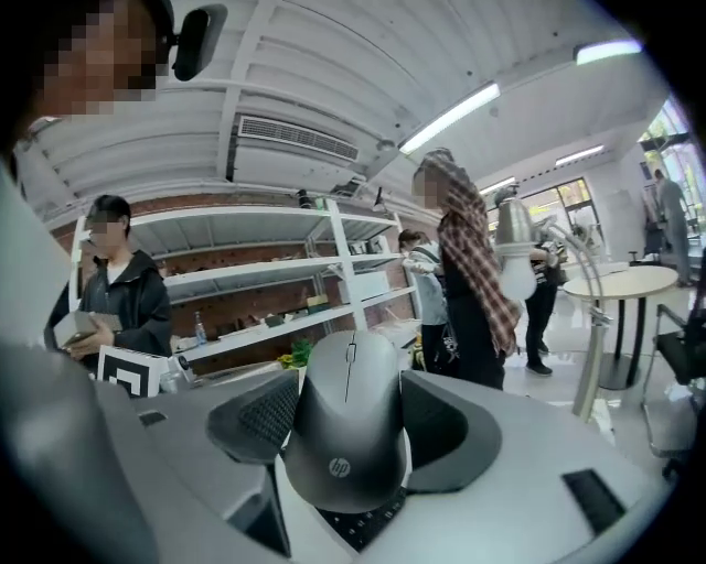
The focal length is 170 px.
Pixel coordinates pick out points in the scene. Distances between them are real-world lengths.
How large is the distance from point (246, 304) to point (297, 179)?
1.52 m

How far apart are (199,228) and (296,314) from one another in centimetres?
104.0

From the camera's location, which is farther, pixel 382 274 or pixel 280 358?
pixel 382 274

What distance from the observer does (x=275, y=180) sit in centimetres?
161.6

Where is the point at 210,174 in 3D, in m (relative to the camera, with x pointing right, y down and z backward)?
(-1.612, -1.361, -1.385)

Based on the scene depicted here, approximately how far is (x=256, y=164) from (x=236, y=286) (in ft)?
4.03

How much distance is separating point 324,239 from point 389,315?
4.773ft

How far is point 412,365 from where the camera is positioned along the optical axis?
1.71 m

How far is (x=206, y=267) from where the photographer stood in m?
1.28

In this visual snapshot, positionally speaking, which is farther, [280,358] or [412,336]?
[412,336]

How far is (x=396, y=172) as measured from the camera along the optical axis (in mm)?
2414

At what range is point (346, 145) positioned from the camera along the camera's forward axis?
149.4cm

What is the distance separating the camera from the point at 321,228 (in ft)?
5.47

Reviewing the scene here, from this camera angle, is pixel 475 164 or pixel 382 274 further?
pixel 475 164

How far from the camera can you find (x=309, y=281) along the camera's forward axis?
189.1 cm

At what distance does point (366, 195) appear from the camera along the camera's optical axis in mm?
2358

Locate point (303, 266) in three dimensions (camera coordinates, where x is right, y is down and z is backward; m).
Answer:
(-0.320, -0.178, -1.188)

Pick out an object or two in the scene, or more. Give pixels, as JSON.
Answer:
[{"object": "grey computer mouse", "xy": [346, 430]}]
